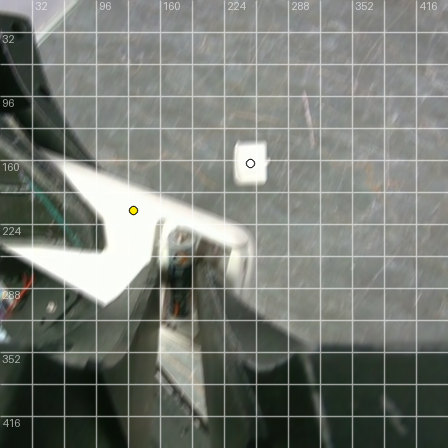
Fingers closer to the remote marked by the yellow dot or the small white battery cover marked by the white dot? The remote.
